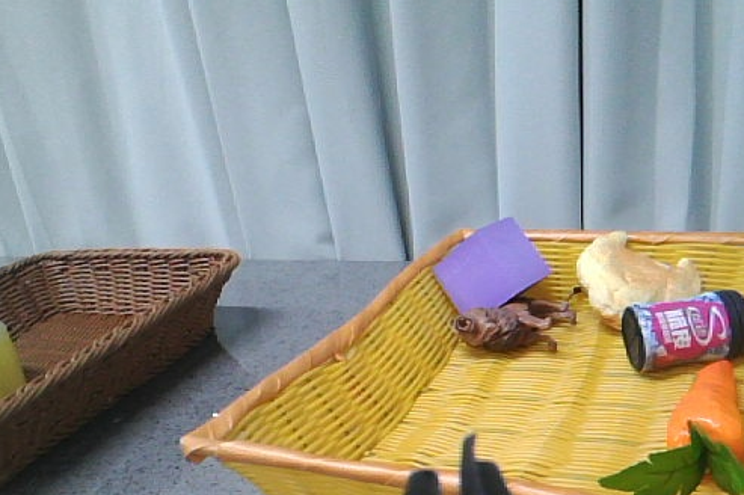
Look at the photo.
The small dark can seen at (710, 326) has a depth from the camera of 51 centimeters.
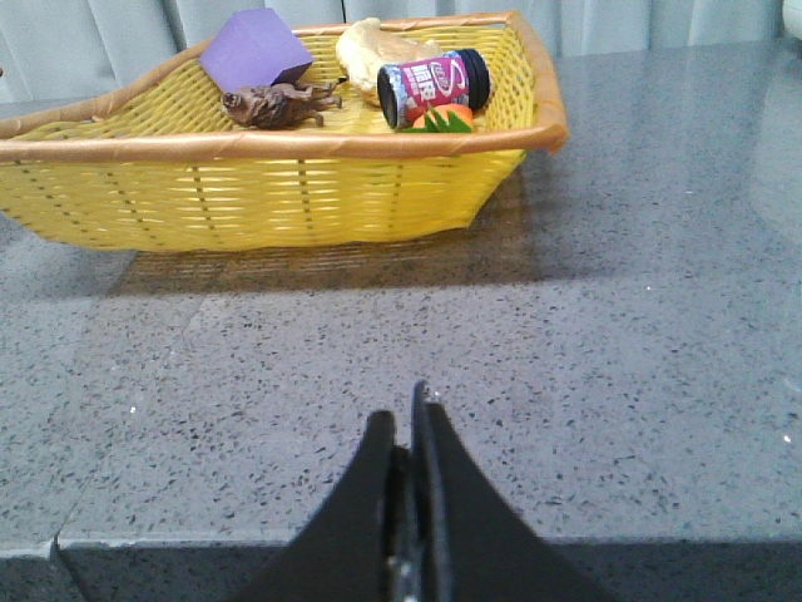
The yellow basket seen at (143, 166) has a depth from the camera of 26 centimeters.
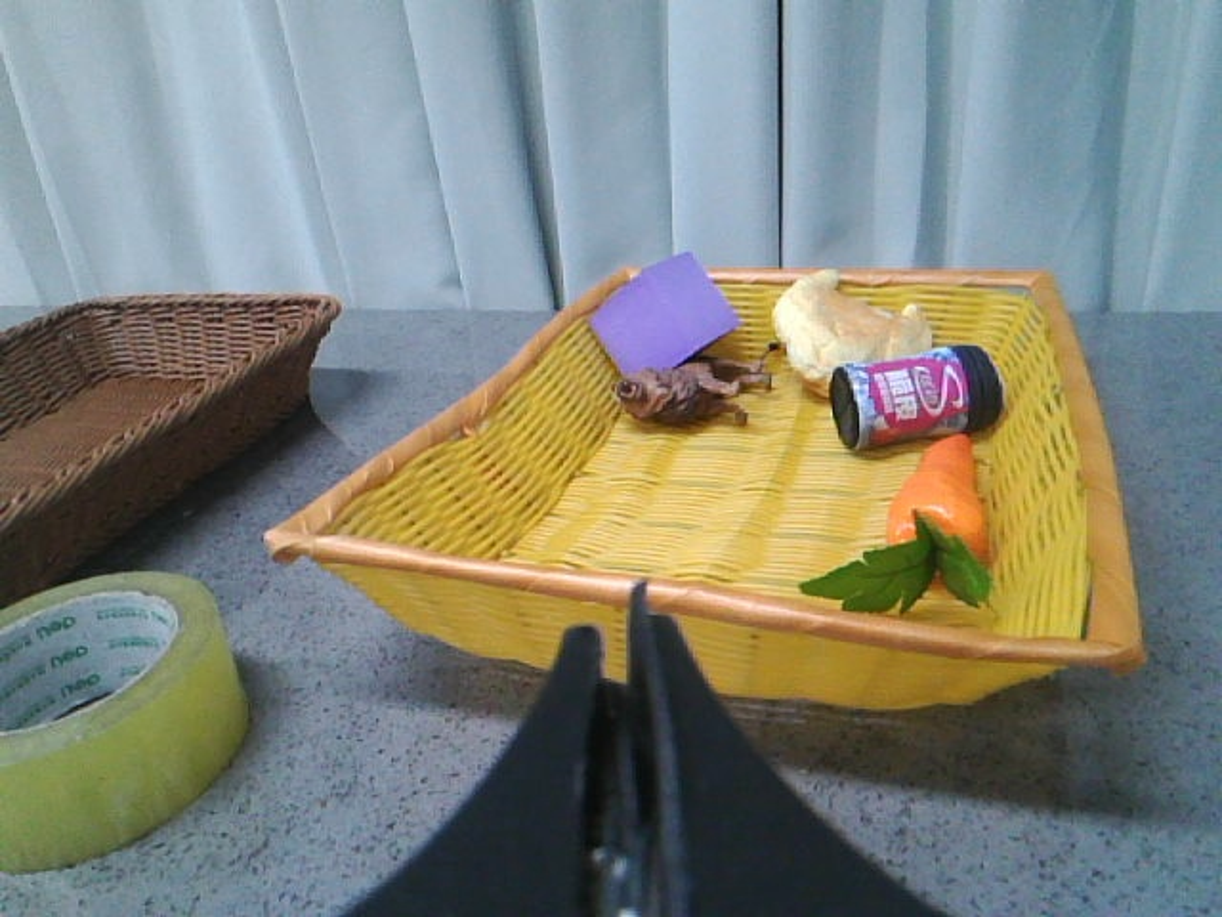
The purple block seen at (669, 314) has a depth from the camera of 58 centimeters.
